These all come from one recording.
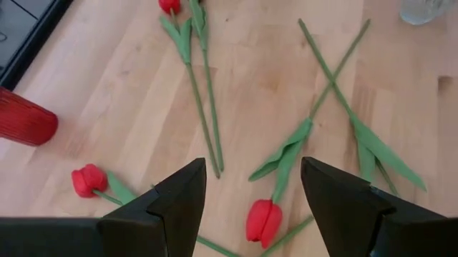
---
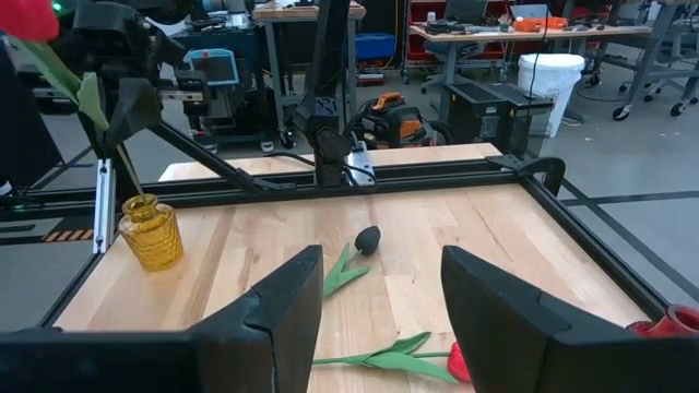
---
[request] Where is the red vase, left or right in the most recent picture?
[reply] Right.
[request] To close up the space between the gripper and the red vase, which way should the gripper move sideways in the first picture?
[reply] Left.
